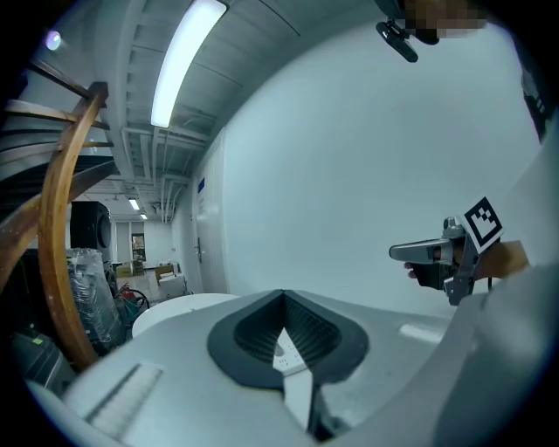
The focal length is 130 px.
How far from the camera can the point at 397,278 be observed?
278mm

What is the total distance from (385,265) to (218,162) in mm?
1307

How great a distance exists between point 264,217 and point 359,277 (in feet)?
1.538

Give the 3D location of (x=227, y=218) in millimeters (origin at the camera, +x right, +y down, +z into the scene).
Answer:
(-392, -43, 910)

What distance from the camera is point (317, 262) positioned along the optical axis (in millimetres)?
449

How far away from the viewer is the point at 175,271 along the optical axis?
327.6 cm

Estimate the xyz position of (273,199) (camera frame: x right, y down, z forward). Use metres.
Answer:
(-0.037, -0.114, 0.590)

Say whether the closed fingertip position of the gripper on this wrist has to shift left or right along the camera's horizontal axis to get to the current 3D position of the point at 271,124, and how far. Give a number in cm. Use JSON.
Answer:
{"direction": "left", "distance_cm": 6.5}

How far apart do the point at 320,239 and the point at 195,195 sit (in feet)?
5.892

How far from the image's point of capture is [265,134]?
628mm

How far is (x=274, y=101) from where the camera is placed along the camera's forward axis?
0.582 m

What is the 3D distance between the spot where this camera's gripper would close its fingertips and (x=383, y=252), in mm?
339

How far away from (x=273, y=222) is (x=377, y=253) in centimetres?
41.9

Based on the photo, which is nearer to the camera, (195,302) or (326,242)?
(326,242)

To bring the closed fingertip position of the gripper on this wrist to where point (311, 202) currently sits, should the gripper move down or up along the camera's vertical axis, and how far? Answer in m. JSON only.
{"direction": "up", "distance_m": 0.135}

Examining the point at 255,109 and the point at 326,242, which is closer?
the point at 326,242

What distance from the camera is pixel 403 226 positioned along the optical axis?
0.276 m

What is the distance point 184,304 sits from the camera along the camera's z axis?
22.28 inches

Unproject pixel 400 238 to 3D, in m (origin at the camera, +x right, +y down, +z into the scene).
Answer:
(0.313, 0.037, 0.281)

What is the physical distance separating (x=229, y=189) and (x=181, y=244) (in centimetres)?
296.8

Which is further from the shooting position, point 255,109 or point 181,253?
point 181,253

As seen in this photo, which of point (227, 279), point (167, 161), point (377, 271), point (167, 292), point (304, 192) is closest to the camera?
point (377, 271)

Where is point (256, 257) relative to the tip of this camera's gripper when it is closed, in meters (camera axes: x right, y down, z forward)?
(-0.145, 0.124, 0.574)

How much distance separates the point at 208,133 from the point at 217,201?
1136 millimetres

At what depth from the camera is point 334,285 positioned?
40.5 cm

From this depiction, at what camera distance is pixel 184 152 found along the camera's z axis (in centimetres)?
150.7

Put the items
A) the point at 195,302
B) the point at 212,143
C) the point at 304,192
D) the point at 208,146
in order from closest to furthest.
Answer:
the point at 304,192
the point at 195,302
the point at 212,143
the point at 208,146
